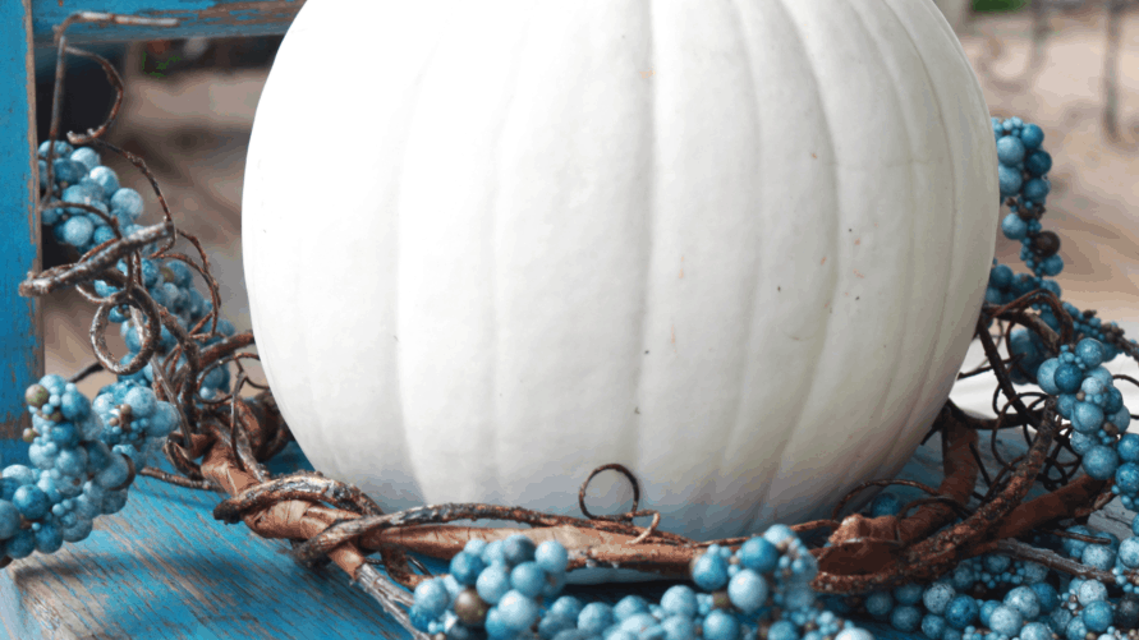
the blue berry cluster located at [1033, 242] z-depth: 783 millimetres
the spot at pixel [555, 455] depth: 650 millimetres
the spot at pixel [451, 230] camera range: 633 millimetres
depth at the spot at pixel [316, 290]: 657 millimetres
distance camera to the spot at pixel [837, 360]: 652 millimetres
